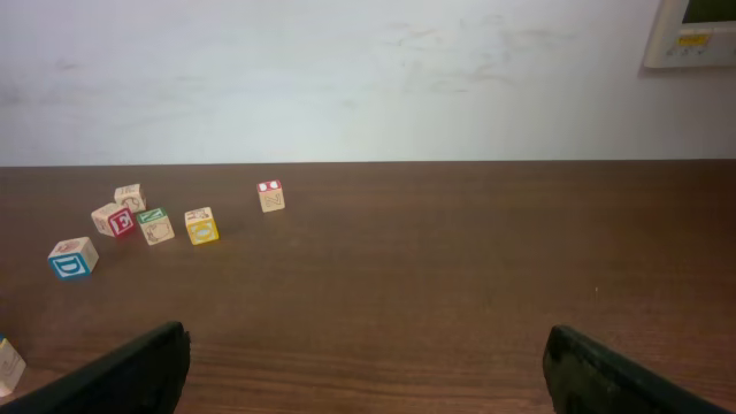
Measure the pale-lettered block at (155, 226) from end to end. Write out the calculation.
True size ~ 4.0 cm
Opposite edges: (150, 210), (161, 241)
Size in pixels = sqrt((161 - 150)**2 + (241 - 210)**2) = 33 px
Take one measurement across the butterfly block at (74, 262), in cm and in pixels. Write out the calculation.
True size ~ 4.1 cm
Opposite edges: (69, 239), (77, 276)
Size in pixels = sqrt((77 - 69)**2 + (276 - 239)**2) = 38 px
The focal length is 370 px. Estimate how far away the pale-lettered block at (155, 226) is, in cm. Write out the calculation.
Depth = focal length * true size / size in pixels = 370 * 4.0 / 33 = 44.8 cm
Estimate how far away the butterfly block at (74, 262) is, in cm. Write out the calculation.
Depth = focal length * true size / size in pixels = 370 * 4.1 / 38 = 39.9 cm
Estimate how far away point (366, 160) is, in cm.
63.5
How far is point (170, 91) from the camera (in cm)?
59.6
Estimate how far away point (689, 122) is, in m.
0.564
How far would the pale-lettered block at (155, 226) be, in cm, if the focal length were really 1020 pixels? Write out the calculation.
Depth = focal length * true size / size in pixels = 1020 * 4.0 / 33 = 123.6 cm
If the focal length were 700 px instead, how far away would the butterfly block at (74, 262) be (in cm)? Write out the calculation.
Depth = focal length * true size / size in pixels = 700 * 4.1 / 38 = 75.5 cm
